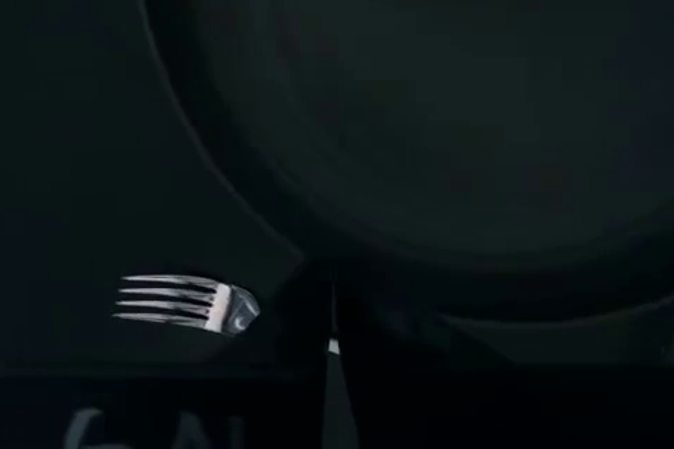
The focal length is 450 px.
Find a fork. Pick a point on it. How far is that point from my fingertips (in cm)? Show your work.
Where the fingertips would meet: pixel (338, 280), depth ≈ 11.0 cm
Fork: pixel (182, 301), depth ≈ 19.2 cm
Forward = object depth − fingertip depth = 19.2 − 11.0 = 8.2 cm
Right of the fingertips ≈ -5.9 cm
Down from the fingertips ≈ 2.4 cm
Total distance = √(forward² + right² + down²) = √(8.2² + (-5.9)² + 2.4²) = 10.4 cm
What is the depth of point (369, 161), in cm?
17.6
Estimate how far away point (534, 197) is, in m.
0.18
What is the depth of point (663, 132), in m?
0.17
